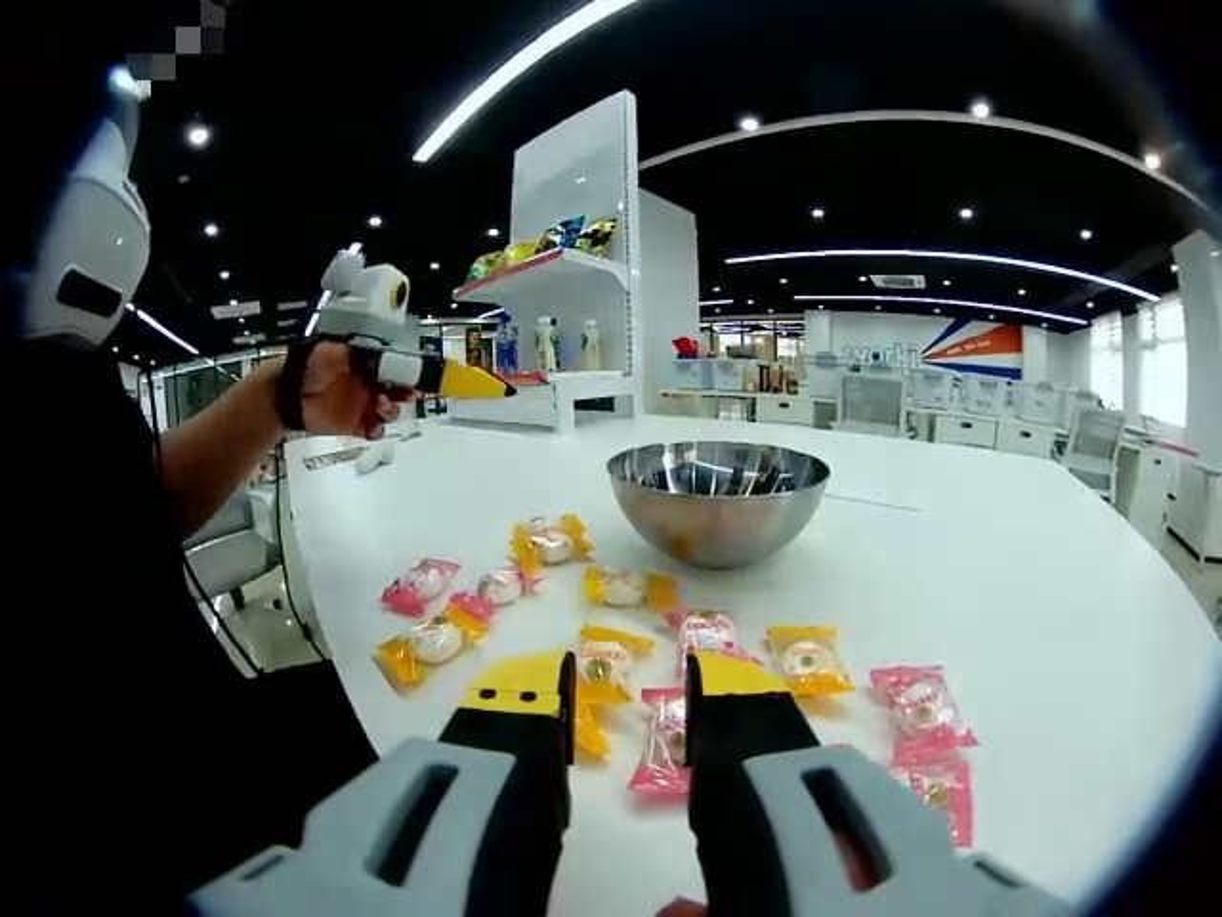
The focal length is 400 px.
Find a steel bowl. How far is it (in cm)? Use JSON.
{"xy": [715, 505], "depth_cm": 26.8}
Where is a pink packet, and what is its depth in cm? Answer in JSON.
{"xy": [927, 717], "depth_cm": 12.9}
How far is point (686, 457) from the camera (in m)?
0.42
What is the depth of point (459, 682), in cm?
20.1
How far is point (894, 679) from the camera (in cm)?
16.8
